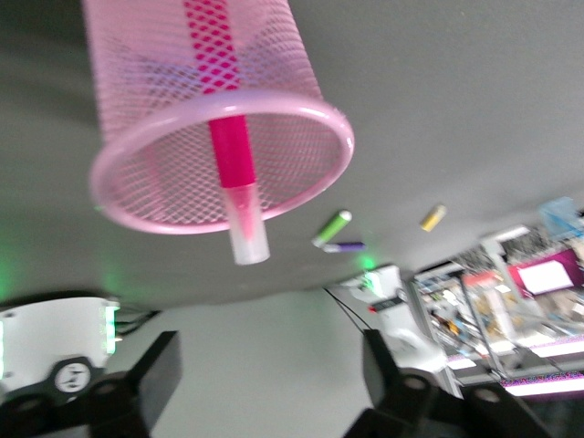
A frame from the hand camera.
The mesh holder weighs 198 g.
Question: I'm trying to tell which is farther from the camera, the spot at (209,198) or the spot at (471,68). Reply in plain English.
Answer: The farther one is the spot at (471,68).

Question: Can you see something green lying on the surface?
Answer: Yes, a green one.

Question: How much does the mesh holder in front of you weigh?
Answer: The mesh holder weighs 198 g.

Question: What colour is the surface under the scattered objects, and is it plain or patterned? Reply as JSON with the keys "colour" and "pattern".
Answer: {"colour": "grey", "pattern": "plain"}

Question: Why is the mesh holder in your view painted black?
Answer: The mesh holder is actually pink, not black.

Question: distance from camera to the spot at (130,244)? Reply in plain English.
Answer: The spot at (130,244) sits about 15.8 inches away.

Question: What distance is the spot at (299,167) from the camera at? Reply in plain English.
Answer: Estimated at 6.1 inches.

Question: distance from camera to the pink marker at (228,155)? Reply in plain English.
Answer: 5.4 inches, roughly.

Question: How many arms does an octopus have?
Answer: An octopus has eight arms.

